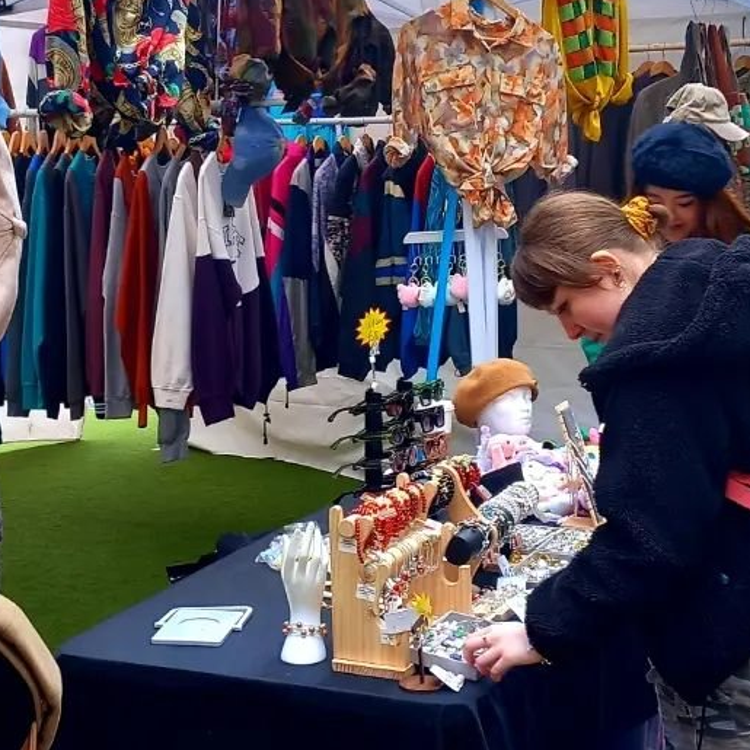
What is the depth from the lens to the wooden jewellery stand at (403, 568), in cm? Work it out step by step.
Edge pixels: (403, 478), (404, 686)
Physical size across the line of sight ~ 31.9 cm
Apparent size = sqrt((404 - 403)**2 + (686 - 478)**2) = 208 px
Focal length ~ 1420 px
Depth = focal length * physical size / apparent size = 1420 * 31.9 / 208 = 217.8 cm
